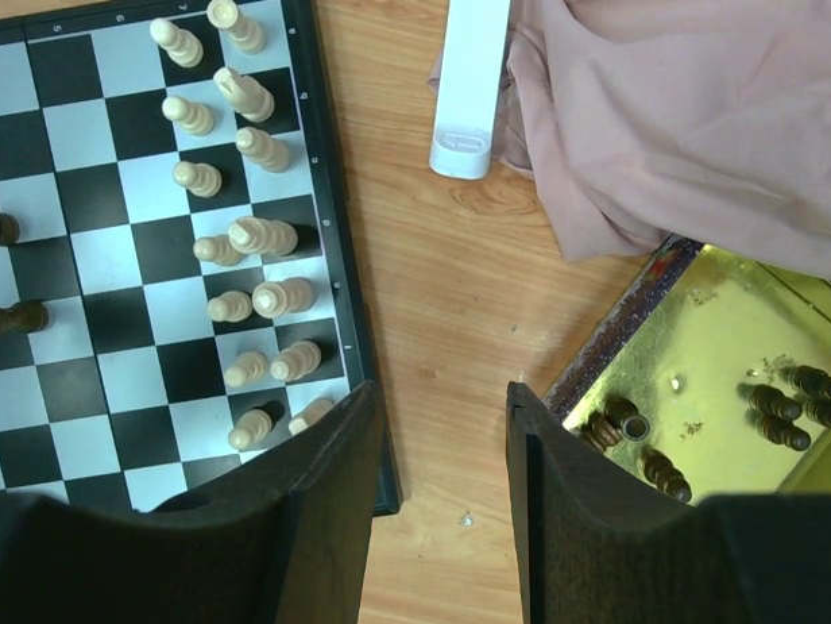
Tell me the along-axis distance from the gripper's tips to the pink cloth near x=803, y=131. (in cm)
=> 9 cm
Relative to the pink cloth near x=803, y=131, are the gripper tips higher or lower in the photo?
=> lower
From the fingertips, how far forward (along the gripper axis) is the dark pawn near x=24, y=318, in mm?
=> 102 mm
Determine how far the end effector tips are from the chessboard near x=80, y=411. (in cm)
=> 25 cm
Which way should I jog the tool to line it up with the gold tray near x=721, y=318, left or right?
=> right
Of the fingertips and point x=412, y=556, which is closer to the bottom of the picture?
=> point x=412, y=556
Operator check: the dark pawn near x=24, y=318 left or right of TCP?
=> left
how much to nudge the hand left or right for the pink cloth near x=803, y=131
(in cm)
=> right 12 cm
